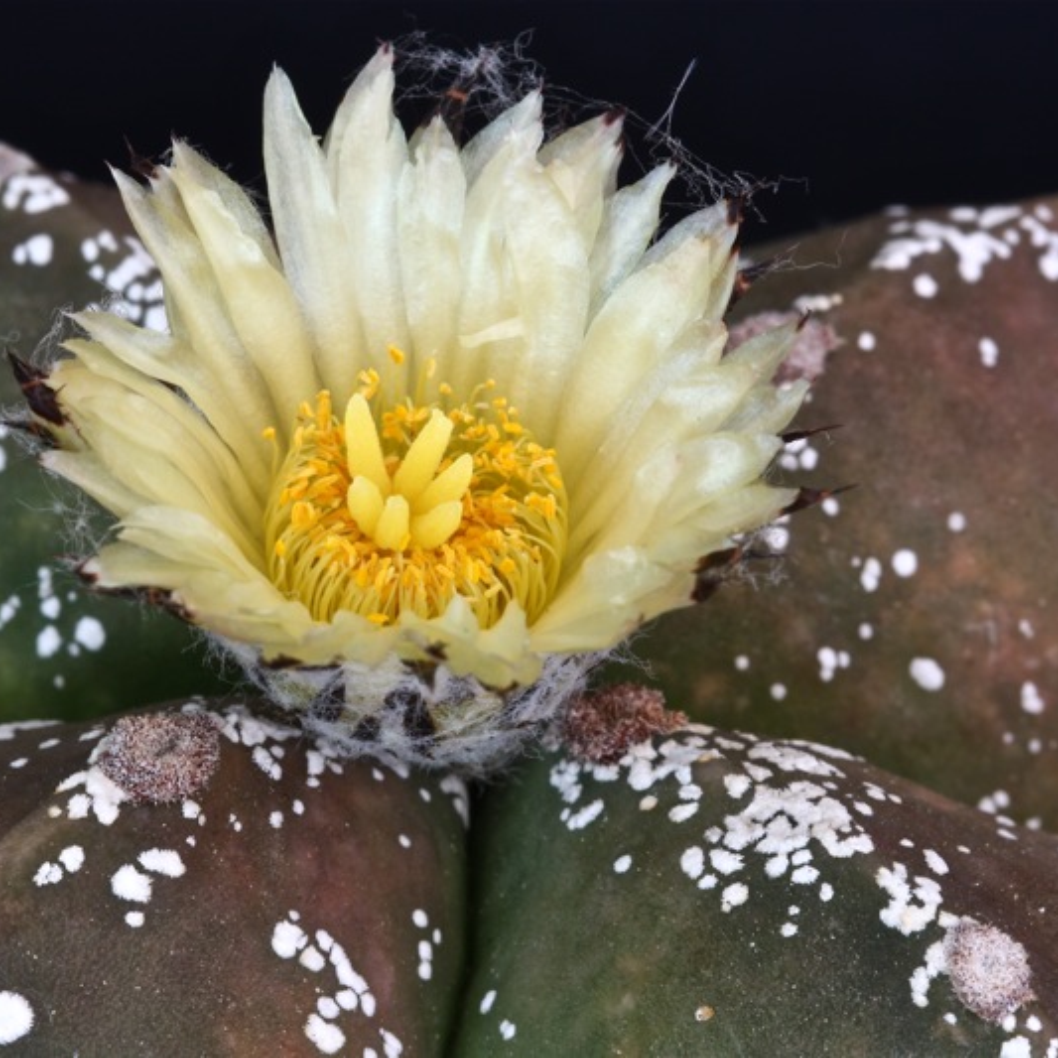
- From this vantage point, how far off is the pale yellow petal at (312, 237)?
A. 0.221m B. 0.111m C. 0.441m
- B.
